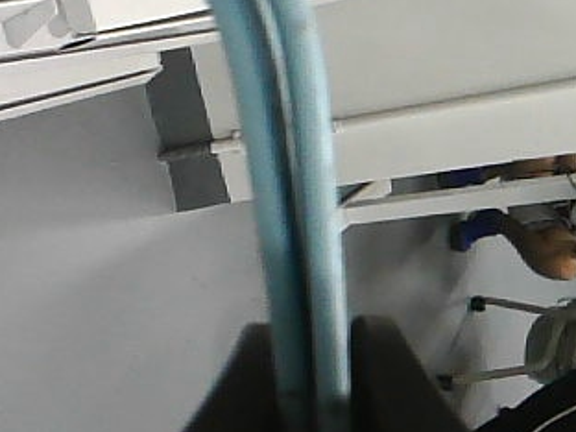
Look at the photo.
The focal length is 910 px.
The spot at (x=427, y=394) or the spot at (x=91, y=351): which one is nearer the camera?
The spot at (x=427, y=394) and the spot at (x=91, y=351) differ in depth, and the closer of them is the spot at (x=427, y=394).
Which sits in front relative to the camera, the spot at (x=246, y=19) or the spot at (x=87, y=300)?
In the comparison between the spot at (x=246, y=19) and the spot at (x=87, y=300), the closer to the camera is the spot at (x=246, y=19).
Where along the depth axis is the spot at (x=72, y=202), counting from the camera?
Seen from the camera, the spot at (x=72, y=202) lies at a depth of 1.448 m.
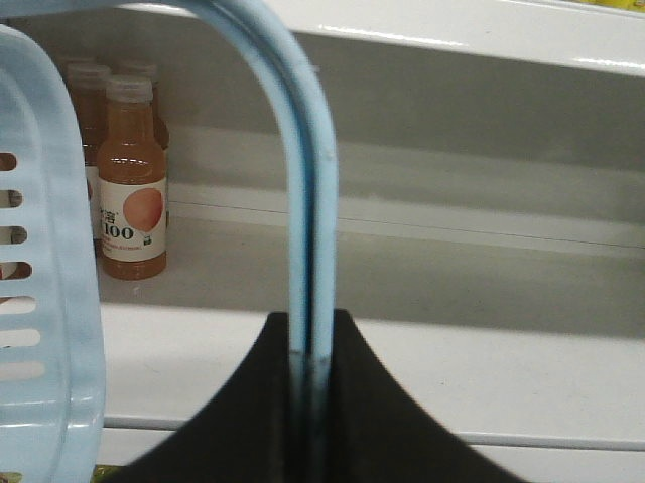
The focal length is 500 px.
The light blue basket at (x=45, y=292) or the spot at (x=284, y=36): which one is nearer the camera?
The light blue basket at (x=45, y=292) and the spot at (x=284, y=36) differ in depth, and the closer of them is the spot at (x=284, y=36).
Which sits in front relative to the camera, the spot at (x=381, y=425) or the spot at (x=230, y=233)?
In the comparison between the spot at (x=381, y=425) and the spot at (x=230, y=233), the closer to the camera is the spot at (x=381, y=425).
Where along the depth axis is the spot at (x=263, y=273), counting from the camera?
Seen from the camera, the spot at (x=263, y=273) lies at a depth of 0.530 m.
